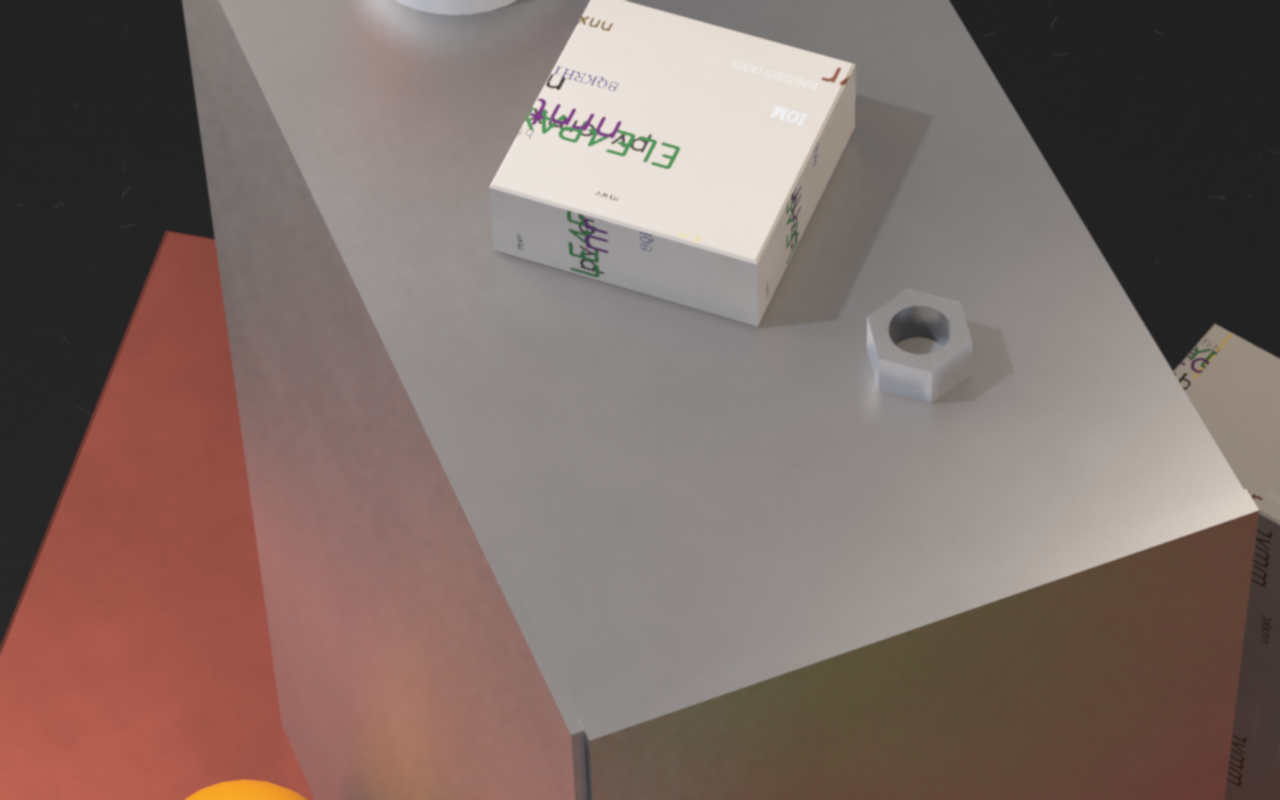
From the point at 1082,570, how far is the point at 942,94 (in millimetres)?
170

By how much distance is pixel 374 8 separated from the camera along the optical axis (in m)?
1.462

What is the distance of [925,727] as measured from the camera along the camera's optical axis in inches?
53.49

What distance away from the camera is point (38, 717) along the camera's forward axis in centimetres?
183.0

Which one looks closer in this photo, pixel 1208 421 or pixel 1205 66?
pixel 1208 421

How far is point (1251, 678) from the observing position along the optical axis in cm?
168.5

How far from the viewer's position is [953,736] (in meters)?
1.368

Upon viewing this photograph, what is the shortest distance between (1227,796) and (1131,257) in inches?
46.00

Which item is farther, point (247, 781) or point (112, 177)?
point (112, 177)

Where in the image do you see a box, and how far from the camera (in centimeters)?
[674, 158], 138.7 centimeters

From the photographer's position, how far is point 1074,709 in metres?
1.381

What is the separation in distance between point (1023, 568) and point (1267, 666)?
361 mm

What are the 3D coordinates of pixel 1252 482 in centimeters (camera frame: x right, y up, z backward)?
(19.5, -2.6, -162.5)

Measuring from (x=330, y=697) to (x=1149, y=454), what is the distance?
0.419 m

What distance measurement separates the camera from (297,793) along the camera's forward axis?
1748mm

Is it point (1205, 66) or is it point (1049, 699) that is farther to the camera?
point (1205, 66)

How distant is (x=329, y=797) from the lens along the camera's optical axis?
5.799 feet

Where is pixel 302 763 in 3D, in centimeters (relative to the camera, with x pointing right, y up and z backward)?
(-12.0, -12.9, -180.6)
